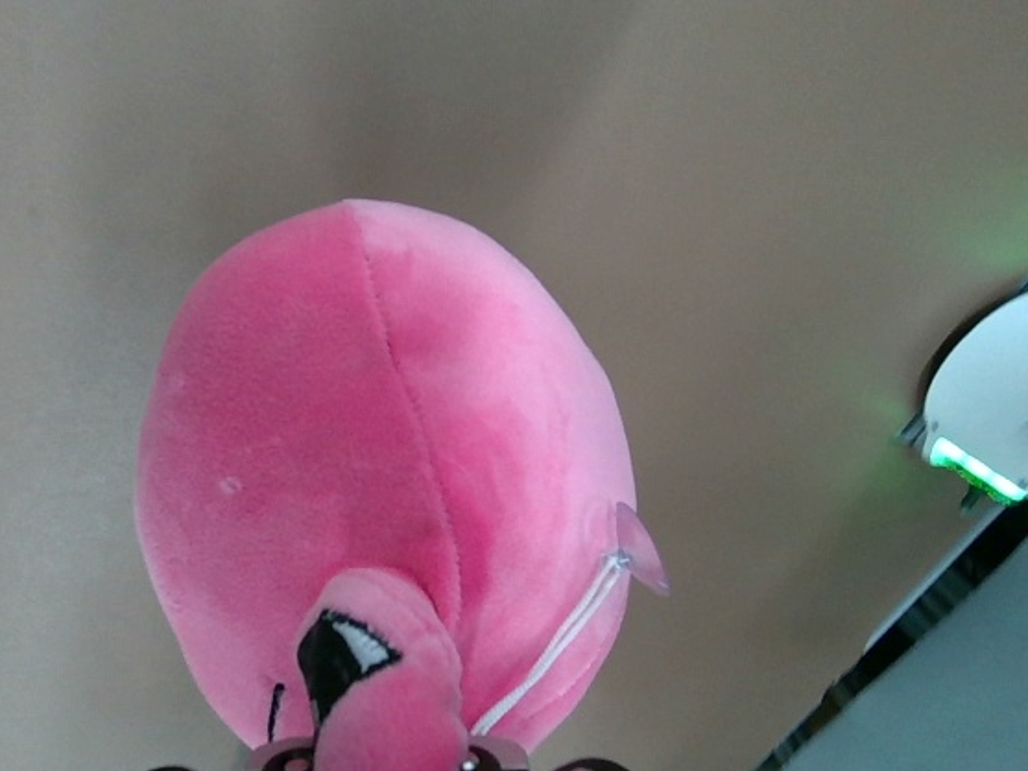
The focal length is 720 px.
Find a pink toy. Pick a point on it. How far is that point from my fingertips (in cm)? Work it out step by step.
Where the fingertips would meet: pixel (394, 705), depth ≈ 16.4 cm
Pink toy: pixel (394, 535), depth ≈ 13.7 cm
Forward = object depth − fingertip depth = 13.7 − 16.4 = -2.7 cm
Right of the fingertips ≈ 0.2 cm
Down from the fingertips ≈ -4.3 cm
Distance = √(forward² + right² + down²) = √((-2.7)² + 0.2² + (-4.3)²) = 5.1 cm
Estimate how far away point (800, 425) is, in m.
0.590
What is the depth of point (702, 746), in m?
0.912
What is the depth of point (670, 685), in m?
0.796
